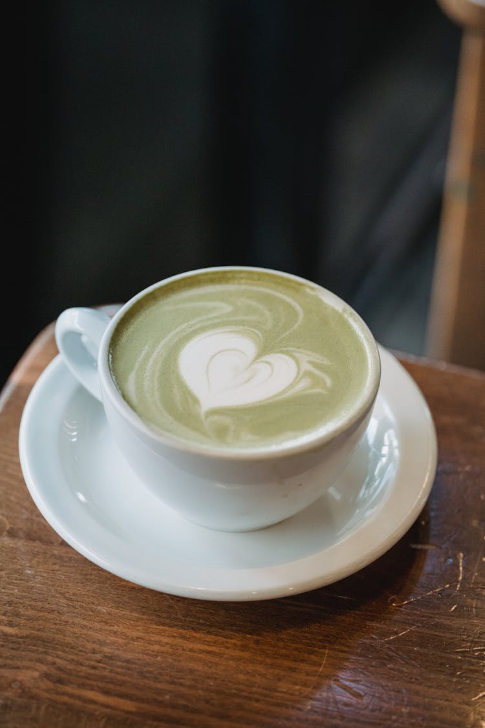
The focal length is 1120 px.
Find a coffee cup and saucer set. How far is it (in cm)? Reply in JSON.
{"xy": [226, 438], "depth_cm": 38.5}
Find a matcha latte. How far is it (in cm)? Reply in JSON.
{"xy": [238, 360], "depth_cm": 42.0}
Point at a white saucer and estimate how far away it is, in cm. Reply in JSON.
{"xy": [208, 555], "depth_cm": 40.6}
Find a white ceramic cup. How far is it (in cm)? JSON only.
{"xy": [205, 467], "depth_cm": 37.5}
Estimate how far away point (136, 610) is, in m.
0.401
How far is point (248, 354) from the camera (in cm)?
42.3
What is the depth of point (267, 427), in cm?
39.0
